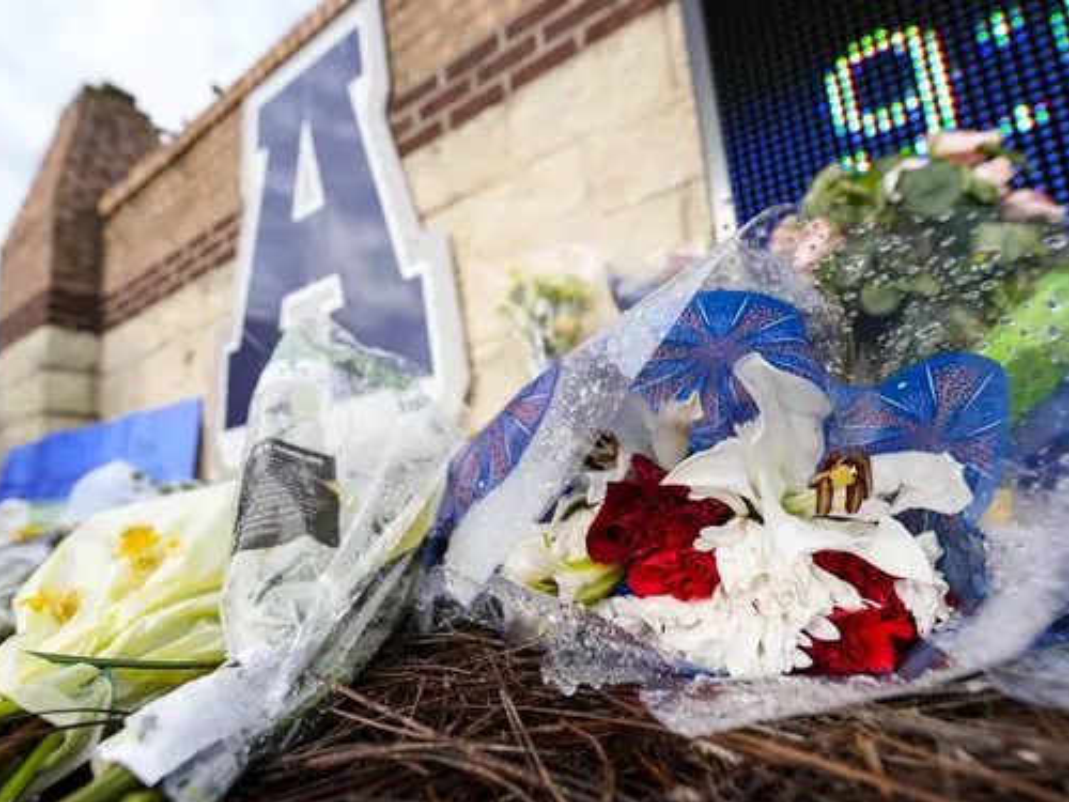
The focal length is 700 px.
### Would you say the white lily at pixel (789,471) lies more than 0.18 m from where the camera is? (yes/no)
Yes.

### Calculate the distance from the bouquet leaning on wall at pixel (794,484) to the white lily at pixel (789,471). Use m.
roughly 0.009 m

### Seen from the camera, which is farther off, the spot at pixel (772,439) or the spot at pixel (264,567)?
The spot at pixel (264,567) is further away.

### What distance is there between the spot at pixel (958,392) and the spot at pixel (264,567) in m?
Just about 0.427 m.

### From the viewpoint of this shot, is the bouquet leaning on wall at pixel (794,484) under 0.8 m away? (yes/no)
Yes.

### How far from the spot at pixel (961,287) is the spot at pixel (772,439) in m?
Straight line: 0.165 m.

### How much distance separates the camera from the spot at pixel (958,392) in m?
Estimated at 0.384 m.

